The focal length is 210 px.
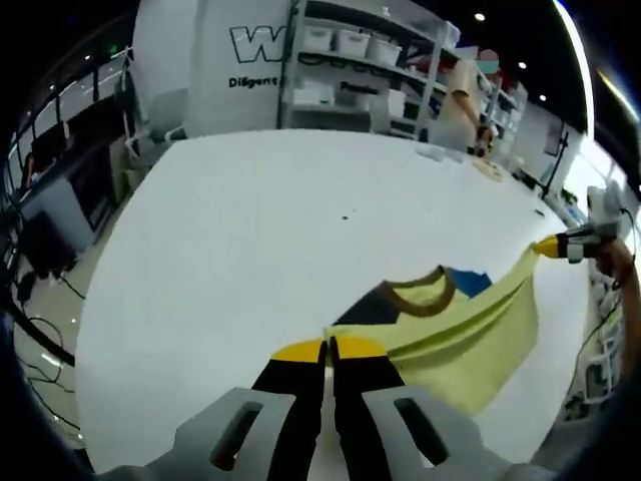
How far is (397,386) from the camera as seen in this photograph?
6.2cm

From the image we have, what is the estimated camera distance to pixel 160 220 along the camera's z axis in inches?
12.31

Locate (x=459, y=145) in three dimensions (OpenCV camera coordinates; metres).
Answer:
(0.931, -0.652, 1.156)

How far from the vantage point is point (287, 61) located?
1.650m

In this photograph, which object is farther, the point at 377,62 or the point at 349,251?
the point at 377,62

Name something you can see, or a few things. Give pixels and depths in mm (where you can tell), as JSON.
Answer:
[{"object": "white table", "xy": [250, 230], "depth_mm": 328}, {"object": "garment", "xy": [417, 294], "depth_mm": 275}, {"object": "yellow sheet", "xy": [471, 336]}, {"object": "person", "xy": [466, 95], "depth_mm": 911}]

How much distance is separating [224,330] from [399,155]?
77.1 cm

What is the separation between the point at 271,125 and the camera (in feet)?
7.027

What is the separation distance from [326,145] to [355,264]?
0.510 meters

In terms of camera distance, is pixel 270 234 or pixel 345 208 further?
pixel 345 208

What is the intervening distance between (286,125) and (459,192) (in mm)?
1619

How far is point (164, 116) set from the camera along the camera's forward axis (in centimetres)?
116.1

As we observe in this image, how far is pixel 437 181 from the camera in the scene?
23.96 inches

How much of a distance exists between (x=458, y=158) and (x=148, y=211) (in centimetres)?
125.4

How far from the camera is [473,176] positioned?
77.1cm

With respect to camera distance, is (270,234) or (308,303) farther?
(270,234)

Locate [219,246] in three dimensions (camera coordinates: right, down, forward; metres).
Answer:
(-0.159, 0.009, 0.295)

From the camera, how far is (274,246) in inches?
12.29
